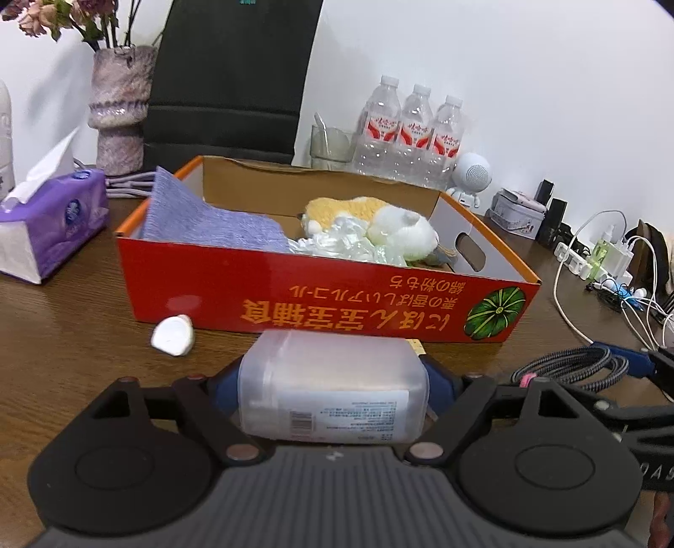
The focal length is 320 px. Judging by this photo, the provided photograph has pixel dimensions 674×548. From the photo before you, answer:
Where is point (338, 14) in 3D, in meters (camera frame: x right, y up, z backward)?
(0.006, 0.482, -0.415)

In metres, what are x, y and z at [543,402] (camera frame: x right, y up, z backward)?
(0.067, -0.039, -0.080)

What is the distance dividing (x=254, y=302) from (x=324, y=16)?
0.538m

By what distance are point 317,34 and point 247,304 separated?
519mm

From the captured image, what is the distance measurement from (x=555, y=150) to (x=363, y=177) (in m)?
0.546

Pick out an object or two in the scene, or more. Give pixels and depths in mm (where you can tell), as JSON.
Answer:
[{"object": "purple cloth", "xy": [211, 223], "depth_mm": 267}, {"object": "vase", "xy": [120, 109], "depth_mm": 377}, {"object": "orange-red cardboard box", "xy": [295, 295], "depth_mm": 202}, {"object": "frosted plastic container", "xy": [333, 379]}, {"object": "plush hamster", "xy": [379, 219], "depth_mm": 305}, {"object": "power strip", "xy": [582, 264], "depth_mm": 486}]

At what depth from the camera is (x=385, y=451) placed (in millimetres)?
60

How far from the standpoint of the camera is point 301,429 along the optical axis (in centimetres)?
10.6

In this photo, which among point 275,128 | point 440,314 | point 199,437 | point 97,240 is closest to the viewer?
point 199,437

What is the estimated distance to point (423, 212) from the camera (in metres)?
0.428

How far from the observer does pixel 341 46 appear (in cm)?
45.4

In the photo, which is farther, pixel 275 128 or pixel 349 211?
pixel 275 128

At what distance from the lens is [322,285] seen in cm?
19.9

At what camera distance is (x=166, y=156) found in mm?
428

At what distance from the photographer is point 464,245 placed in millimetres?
354

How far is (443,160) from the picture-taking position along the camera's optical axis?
0.533 metres

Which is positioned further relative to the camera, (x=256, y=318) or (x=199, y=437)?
(x=256, y=318)

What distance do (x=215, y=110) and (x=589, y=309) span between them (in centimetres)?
67.2
